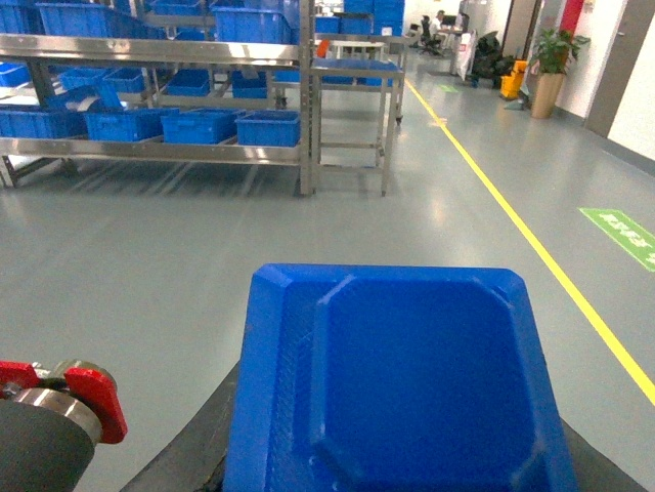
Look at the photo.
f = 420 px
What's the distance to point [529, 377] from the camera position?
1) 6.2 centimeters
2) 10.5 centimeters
1

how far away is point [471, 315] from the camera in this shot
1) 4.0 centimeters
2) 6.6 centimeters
2

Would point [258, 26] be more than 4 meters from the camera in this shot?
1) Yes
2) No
2

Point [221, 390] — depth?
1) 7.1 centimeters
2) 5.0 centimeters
1

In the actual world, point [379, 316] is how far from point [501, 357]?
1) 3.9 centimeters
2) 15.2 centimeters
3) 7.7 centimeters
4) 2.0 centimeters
4

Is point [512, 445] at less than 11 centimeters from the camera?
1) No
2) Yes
2

